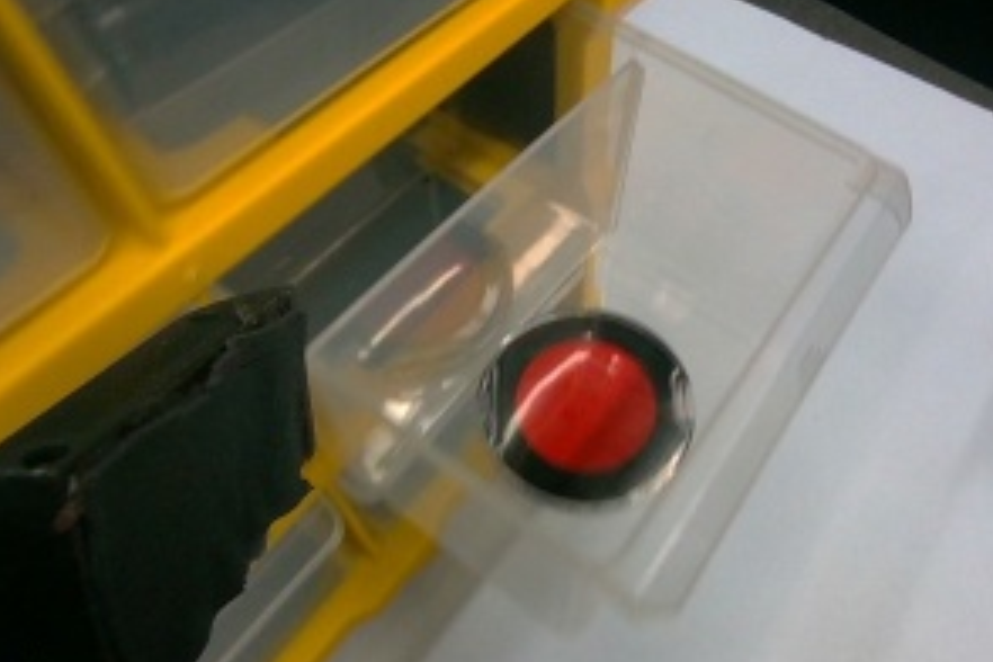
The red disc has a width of 40 mm.
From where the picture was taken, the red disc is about 214 mm away.
